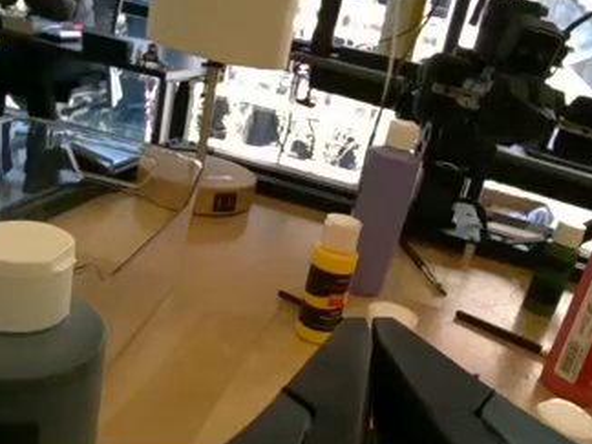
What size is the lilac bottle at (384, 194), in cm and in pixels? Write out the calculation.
Physical size ≈ 16.5 cm
Edges: (355, 293), (406, 122)
Size in the image = √((406 - 355)² + (293 - 122)²) = 178 px
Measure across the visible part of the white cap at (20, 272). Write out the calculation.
Physical size ≈ 3.4 cm
Edges: (20, 222), (20, 331)
Size in the image = 331 - 222 = 109 px
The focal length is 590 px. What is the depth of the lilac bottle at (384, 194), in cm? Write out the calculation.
Distance = focal length × physical size / size in the image = 590 × 16.5 / 178 = 54.7 cm
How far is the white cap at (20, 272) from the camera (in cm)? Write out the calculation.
Distance = focal length × physical size / size in the image = 590 × 3.4 / 109 = 18.4 cm
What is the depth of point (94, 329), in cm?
19.7
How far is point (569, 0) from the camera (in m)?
3.054
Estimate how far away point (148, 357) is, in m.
0.398
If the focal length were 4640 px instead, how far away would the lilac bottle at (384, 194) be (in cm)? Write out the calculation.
Distance = focal length × physical size / size in the image = 4640 × 16.5 / 178 = 430.1 cm
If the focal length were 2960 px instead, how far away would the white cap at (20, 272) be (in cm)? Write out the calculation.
Distance = focal length × physical size / size in the image = 2960 × 3.4 / 109 = 92.3 cm
